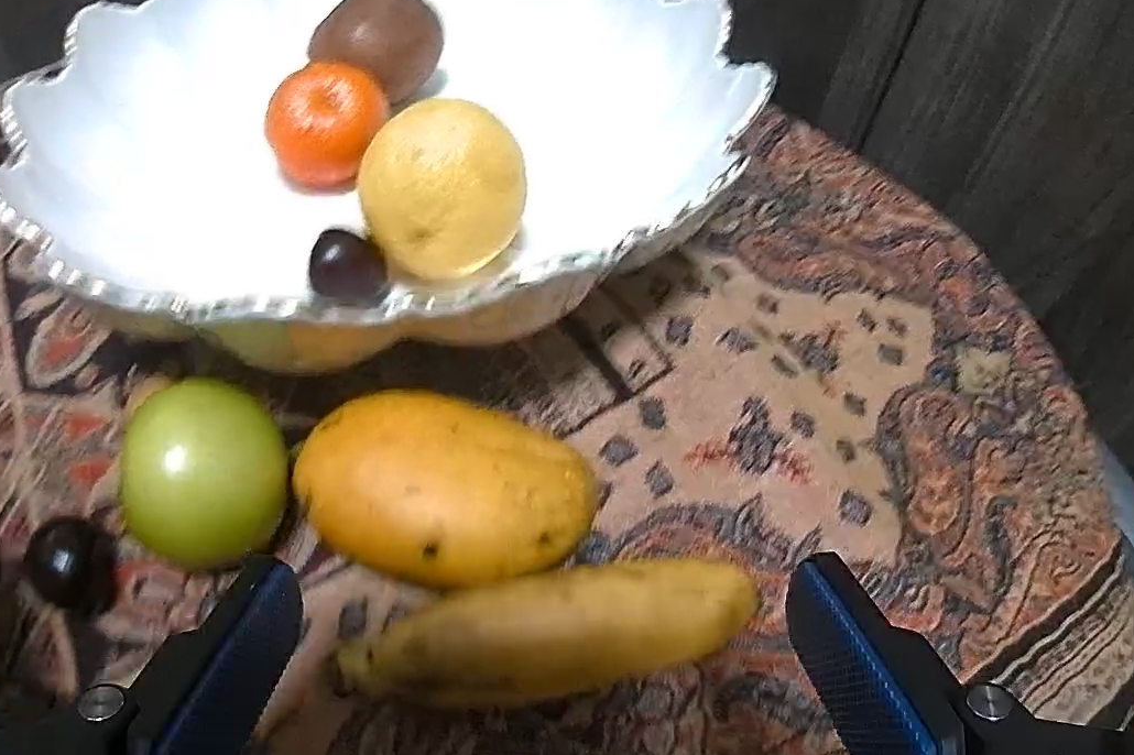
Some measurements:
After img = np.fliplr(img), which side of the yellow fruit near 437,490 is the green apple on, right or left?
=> right
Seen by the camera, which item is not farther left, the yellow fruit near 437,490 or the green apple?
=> the yellow fruit
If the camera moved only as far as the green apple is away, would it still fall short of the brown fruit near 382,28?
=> yes
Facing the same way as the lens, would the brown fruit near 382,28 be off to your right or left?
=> left
